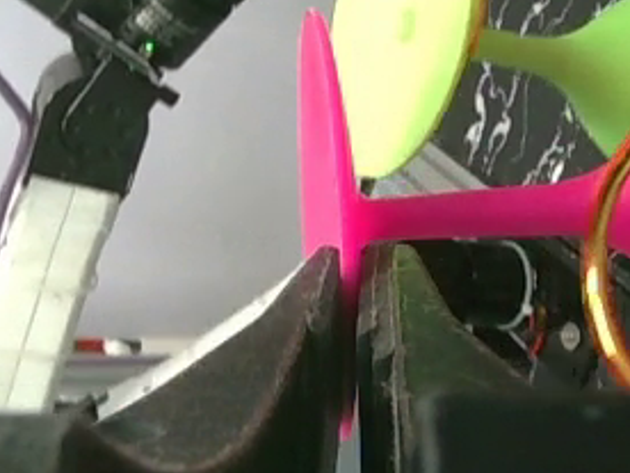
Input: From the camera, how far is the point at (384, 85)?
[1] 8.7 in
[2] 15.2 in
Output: [1] 8.7 in
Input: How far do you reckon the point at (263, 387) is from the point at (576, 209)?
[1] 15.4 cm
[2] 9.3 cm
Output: [2] 9.3 cm
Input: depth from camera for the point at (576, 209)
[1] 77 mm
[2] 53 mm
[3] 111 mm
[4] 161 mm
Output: [4] 161 mm
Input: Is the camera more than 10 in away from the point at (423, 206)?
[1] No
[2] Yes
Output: [1] No
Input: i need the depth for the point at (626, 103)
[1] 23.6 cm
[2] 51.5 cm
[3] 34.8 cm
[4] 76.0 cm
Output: [1] 23.6 cm
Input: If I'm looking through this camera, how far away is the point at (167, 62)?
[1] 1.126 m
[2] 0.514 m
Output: [2] 0.514 m
